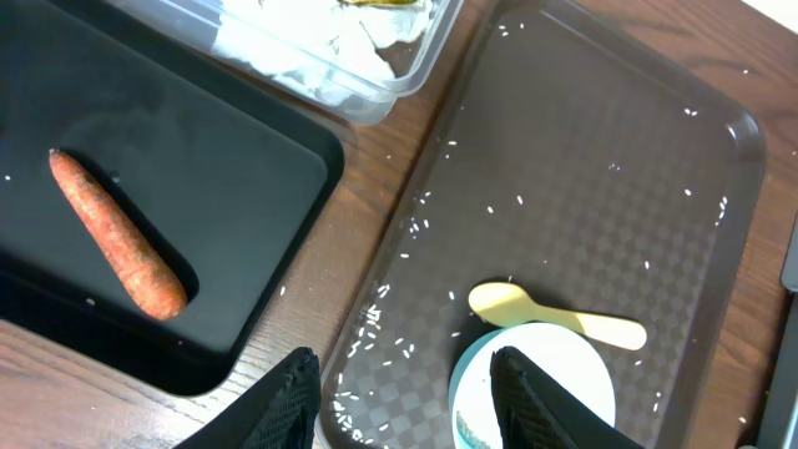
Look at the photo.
In the camera's view, which direction should the gripper travel to reach the carrot, left or right? left
Placing a thin print of this photo face up on a lightbox and looking down, which side would the carrot appear on: left or right? left
